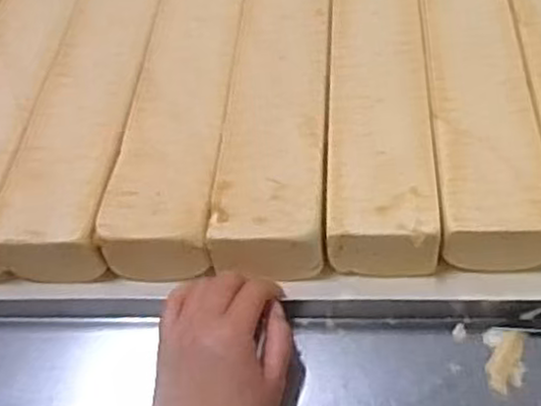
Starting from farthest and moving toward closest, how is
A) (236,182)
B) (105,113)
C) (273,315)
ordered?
(105,113), (236,182), (273,315)

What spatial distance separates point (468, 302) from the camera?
48.9 cm

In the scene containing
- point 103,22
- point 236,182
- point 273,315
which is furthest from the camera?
point 103,22

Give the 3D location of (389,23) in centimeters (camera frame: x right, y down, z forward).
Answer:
(10.2, -15.5, 61.4)

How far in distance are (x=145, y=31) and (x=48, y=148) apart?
0.478ft

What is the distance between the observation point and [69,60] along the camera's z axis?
2.056ft

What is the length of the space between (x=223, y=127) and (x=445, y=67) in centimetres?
18.4

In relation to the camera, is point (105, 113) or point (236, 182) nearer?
point (236, 182)

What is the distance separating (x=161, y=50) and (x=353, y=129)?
0.624ft

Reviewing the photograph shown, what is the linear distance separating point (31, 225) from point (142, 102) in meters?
0.13

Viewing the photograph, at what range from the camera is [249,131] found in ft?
1.80

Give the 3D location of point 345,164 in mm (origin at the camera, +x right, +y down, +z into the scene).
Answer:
(54, -28, 520)

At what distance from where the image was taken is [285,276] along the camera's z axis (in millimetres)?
515

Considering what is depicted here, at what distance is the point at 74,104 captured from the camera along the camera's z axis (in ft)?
1.93

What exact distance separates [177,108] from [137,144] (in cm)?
4.4

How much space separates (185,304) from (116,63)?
243 millimetres

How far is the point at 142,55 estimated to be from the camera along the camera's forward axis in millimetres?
619

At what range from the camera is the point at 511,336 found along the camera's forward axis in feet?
1.55

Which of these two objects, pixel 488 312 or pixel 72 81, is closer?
pixel 488 312

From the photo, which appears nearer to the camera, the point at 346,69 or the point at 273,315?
the point at 273,315

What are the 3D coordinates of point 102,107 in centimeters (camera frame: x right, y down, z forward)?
(-13.2, -7.5, 57.9)

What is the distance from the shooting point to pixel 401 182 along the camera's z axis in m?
0.50

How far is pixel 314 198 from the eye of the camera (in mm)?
506
